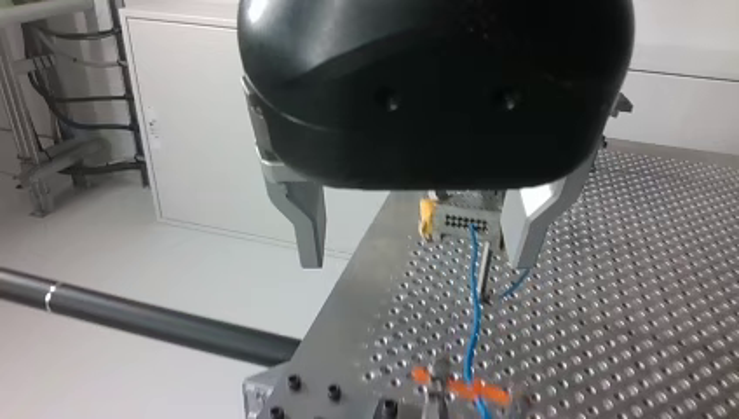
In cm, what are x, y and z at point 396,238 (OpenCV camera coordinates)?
(2.3, 1.3, 57.3)

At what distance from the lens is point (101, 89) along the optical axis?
1.934 metres

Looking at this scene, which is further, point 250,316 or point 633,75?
point 250,316

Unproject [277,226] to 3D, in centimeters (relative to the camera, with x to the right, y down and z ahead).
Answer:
(-31.8, 0.0, 172.7)

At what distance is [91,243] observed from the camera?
1.728 meters

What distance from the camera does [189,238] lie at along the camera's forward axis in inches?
69.96

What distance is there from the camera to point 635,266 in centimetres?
55.2

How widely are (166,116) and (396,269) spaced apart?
4.488 feet

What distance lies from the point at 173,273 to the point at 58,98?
2.684 feet

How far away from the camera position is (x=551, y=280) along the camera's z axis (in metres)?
0.521

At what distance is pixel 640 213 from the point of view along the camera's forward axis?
0.657 meters

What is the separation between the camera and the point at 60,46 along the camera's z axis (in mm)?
1849

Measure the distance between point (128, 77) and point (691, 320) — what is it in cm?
189.9

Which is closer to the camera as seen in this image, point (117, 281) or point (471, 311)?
point (471, 311)

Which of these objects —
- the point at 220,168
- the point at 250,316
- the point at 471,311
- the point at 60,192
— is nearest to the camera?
the point at 471,311

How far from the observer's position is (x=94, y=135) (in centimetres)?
202.7

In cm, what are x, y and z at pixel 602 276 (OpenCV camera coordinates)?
(22.7, 5.1, 53.2)

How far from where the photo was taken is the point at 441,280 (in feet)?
1.672

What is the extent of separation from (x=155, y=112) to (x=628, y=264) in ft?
4.937

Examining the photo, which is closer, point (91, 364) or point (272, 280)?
point (91, 364)

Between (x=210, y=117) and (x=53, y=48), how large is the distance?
2.327ft

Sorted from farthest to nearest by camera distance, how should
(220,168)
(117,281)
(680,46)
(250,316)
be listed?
(220,168) → (117,281) → (250,316) → (680,46)

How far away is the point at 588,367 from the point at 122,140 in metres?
2.009
